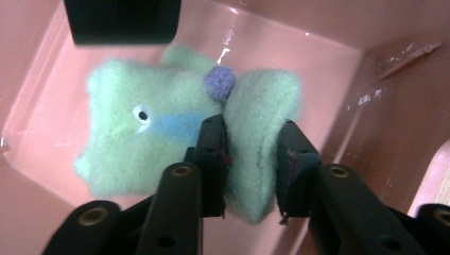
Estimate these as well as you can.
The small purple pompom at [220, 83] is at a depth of 9 cm.
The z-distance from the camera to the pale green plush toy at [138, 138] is 10 cm.
